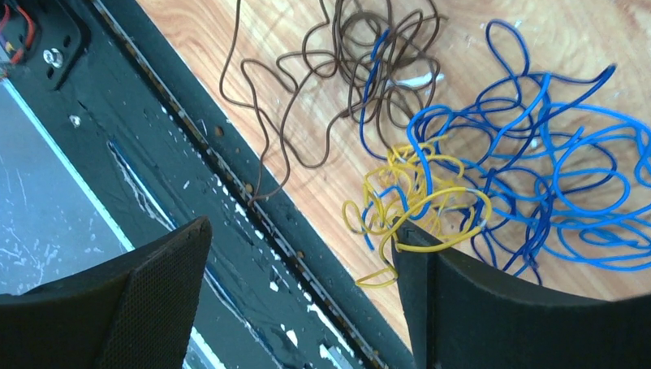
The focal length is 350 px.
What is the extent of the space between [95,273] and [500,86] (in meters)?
0.19

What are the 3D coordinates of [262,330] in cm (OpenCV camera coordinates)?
(-5.1, 11.7, 28.1)

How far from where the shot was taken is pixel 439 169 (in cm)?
20.4

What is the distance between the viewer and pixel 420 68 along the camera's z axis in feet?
0.64

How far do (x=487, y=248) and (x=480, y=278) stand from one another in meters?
0.14

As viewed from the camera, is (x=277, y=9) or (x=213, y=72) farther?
(x=213, y=72)

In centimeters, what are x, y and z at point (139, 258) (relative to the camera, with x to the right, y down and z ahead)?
(-5.1, 2.0, 9.4)

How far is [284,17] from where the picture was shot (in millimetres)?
214

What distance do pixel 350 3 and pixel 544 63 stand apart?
4.22 inches

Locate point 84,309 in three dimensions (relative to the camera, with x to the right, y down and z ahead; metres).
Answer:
(-0.046, 0.024, 0.066)

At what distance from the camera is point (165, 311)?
0.10 m

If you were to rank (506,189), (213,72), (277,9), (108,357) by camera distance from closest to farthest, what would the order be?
(108,357), (506,189), (277,9), (213,72)

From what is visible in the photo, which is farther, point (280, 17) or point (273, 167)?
point (273, 167)

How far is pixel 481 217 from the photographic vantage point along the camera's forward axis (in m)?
0.20

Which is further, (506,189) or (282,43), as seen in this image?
(282,43)

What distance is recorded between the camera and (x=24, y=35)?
0.28 metres

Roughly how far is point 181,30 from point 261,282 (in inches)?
7.66

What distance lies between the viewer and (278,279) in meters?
0.27

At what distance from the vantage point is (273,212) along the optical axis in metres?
0.26

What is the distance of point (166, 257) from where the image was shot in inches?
4.02

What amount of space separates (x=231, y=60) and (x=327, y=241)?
140 millimetres

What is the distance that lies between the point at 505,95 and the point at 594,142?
4.8cm

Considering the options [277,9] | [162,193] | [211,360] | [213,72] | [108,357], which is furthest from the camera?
[211,360]
